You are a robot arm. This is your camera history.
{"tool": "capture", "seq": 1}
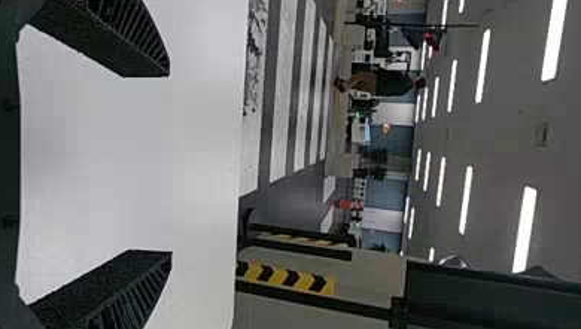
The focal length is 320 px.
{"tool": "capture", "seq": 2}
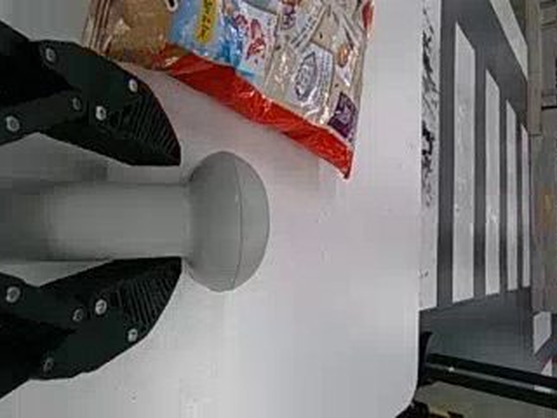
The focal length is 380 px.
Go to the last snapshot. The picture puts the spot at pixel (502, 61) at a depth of 4.16 m.
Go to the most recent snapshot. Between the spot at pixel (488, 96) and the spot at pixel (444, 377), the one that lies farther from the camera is the spot at pixel (488, 96).
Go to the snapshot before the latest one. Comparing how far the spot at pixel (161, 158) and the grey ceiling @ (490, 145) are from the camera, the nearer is the spot at pixel (161, 158).
